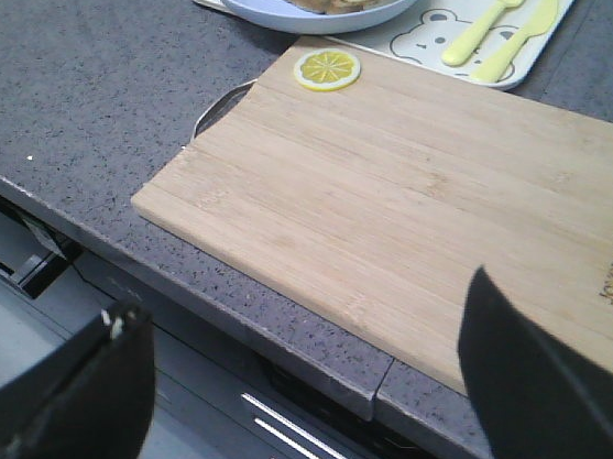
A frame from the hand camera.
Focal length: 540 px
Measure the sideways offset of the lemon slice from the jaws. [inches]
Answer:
1 inch to the right.
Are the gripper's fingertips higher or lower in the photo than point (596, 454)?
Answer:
The gripper's fingertips are higher in the photo.
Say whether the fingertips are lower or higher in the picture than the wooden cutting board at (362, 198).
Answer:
In the picture, the fingertips appear lower than the wooden cutting board at (362, 198).
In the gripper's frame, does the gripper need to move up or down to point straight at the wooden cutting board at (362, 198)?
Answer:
It's down.
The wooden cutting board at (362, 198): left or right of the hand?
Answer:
Right.
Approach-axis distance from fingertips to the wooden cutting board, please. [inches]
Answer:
10 inches.
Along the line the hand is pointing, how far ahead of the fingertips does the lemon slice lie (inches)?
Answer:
15 inches.
